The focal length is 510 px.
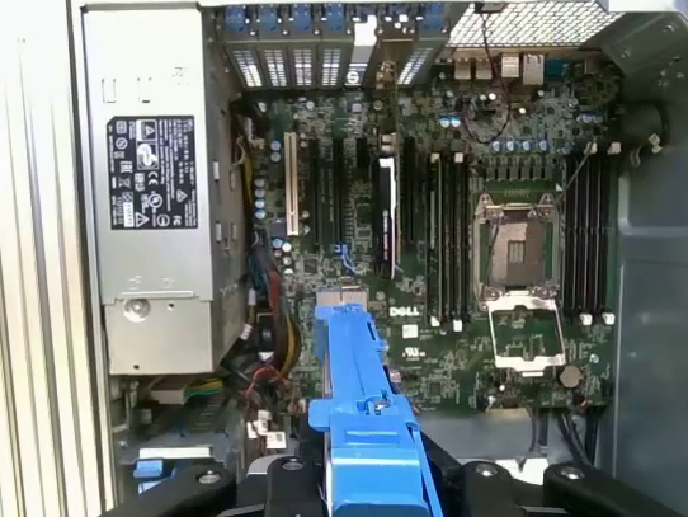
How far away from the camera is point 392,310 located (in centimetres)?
45.3

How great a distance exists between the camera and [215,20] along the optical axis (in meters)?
0.308

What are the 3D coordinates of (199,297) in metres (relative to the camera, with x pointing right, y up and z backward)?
(-0.086, -0.023, -0.294)

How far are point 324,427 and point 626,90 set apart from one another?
1.458 feet

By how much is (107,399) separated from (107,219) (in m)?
0.110

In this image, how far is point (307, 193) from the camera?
44.0 cm

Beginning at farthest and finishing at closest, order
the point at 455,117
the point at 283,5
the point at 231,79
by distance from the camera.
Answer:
1. the point at 455,117
2. the point at 231,79
3. the point at 283,5

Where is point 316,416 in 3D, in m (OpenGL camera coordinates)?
(-0.008, -0.044, -0.139)

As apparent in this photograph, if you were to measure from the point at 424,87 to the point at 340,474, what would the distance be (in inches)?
15.53

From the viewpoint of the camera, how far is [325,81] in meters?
0.420

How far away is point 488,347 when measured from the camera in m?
0.461

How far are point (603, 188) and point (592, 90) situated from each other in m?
0.086

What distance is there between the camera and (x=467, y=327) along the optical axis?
45.6 cm

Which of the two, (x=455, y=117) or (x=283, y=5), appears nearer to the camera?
(x=283, y=5)

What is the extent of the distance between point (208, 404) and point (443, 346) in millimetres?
212

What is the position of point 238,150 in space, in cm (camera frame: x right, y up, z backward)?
(-8.4, 8.5, -39.9)

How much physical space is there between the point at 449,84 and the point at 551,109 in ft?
0.306

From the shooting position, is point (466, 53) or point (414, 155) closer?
point (466, 53)

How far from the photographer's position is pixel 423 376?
460 millimetres

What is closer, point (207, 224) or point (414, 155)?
point (207, 224)

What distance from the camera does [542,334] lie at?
1.525 feet

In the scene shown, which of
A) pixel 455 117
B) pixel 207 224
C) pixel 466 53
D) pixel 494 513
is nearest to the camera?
pixel 494 513

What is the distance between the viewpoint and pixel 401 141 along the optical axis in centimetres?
44.6
